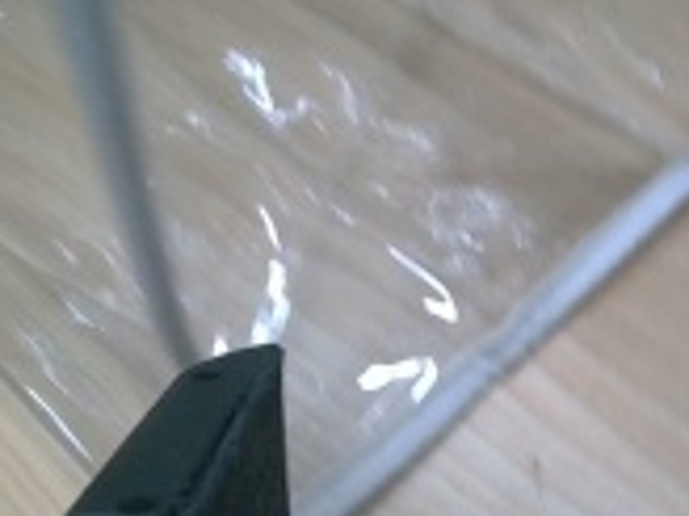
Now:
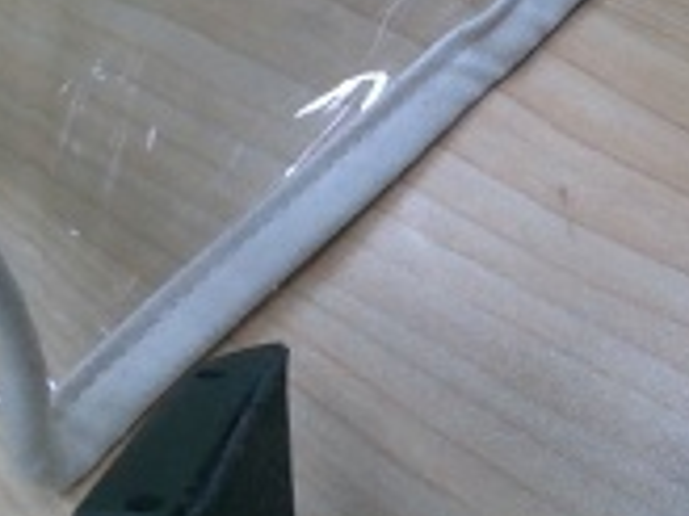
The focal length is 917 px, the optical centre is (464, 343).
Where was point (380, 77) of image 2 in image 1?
[427, 370]
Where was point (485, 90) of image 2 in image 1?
[492, 384]
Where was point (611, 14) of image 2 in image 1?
[576, 337]
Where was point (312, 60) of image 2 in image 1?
[378, 344]
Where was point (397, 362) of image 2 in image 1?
out of view
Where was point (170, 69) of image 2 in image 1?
[281, 336]
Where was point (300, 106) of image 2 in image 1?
[368, 377]
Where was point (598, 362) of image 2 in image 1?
out of view
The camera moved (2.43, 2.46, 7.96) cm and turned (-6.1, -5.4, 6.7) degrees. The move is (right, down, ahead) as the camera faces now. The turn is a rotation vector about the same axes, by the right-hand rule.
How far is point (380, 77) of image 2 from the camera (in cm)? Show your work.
Same point in image 1: (427, 370)
Lens distortion: small
Corrected for the turn = (427, 370) rotated by (6.1, 5.4, -6.7) degrees = (511, 271)
Disparity in y = 271 - 77 = 194 px
Pixels from centre = 271 - 343 = -72 px
Depth = (focal length * move down - pixels from centre * move ahead) / disparity = (917 * 2.46 - (-72) * 7.96) / 194 = (2255.82 - (-573.12)) / 194 = 2828.94 / 194 = 14.6 cm
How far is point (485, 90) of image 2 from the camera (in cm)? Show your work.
Same point in image 1: (492, 384)
Lens distortion: small
Corrected for the turn = (492, 384) rotated by (6.1, 5.4, -6.7) degrees = (578, 278)
Disparity in y = 278 - 90 = 188 px
Pixels from centre = 278 - 343 = -65 px
Depth = (focal length * move down - pixels from centre * move ahead) / disparity = (917 * 2.46 - (-65) * 7.96) / 188 = (2255.82 - (-517.4)) / 188 = 2773.22 / 188 = 14.8 cm
